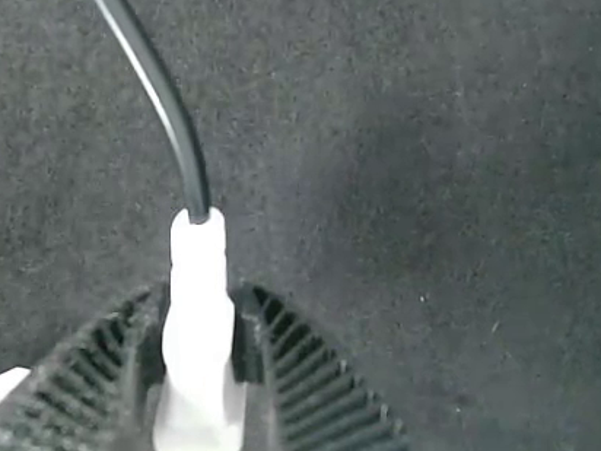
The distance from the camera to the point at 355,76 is 17.6 cm.
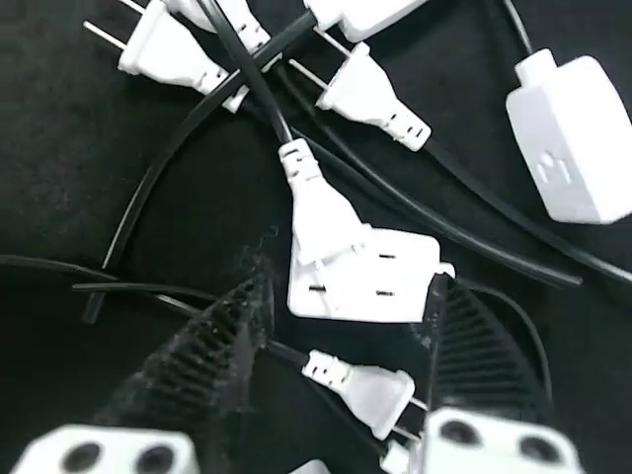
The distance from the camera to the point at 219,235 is 15.9 cm.
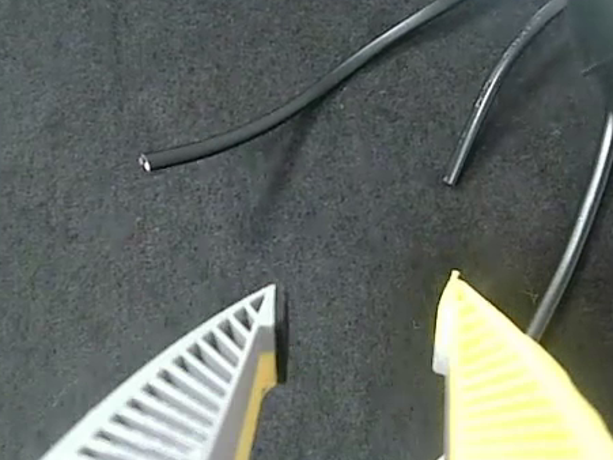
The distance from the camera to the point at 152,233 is 19.7 cm.
